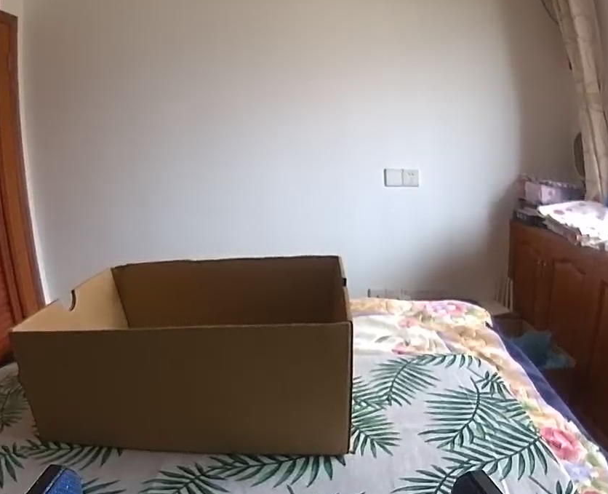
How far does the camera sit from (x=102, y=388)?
340 mm

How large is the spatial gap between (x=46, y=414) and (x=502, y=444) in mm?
428

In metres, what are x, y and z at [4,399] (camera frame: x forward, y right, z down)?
(0.444, -0.373, 0.173)

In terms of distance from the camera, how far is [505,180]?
2133 mm

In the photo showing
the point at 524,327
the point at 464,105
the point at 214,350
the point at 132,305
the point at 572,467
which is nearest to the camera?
the point at 214,350

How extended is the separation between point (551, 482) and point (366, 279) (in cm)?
195.4

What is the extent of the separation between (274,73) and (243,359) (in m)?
1.953

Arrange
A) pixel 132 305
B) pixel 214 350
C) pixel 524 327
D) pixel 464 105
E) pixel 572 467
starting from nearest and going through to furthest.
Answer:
pixel 214 350 → pixel 132 305 → pixel 572 467 → pixel 524 327 → pixel 464 105

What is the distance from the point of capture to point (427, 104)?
2073mm

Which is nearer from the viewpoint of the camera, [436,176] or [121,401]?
[121,401]

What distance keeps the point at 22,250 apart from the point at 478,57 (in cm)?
250.6

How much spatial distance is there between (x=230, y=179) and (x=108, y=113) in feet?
2.377

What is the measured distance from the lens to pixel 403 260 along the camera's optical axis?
221.8 cm

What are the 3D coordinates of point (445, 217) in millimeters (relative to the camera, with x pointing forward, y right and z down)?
(2176, 705, -168)

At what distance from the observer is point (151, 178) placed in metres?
2.134

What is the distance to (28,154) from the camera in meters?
2.081

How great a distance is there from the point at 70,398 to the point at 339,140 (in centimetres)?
191.6

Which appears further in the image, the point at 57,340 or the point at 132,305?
the point at 132,305

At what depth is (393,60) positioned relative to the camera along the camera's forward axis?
203.4cm

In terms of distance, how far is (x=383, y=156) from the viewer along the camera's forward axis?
6.965ft

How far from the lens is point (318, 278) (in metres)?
0.548

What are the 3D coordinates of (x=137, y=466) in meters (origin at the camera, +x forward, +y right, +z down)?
(0.333, -0.144, 0.185)
